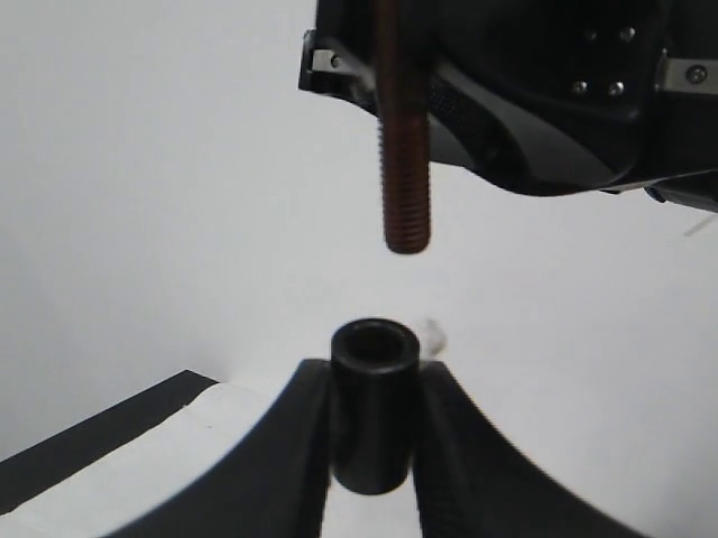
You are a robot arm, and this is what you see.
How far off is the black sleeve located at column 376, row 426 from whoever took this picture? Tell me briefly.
10.6 cm or so.
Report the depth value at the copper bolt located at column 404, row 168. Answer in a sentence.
The depth is 11.2 cm.
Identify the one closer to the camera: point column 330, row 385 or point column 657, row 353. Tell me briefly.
Point column 330, row 385, it seems.
